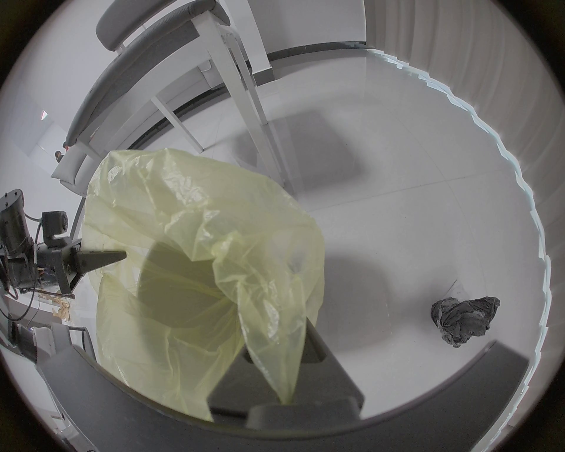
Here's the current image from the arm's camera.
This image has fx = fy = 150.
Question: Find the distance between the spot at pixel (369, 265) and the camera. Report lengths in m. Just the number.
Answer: 0.312

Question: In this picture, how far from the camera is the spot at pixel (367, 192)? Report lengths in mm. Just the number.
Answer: 374

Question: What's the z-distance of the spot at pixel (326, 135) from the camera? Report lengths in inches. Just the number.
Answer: 19.0

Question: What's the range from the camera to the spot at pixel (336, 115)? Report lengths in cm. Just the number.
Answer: 51.5

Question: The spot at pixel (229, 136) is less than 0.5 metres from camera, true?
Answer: No.

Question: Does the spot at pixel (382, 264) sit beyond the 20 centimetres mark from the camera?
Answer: Yes.

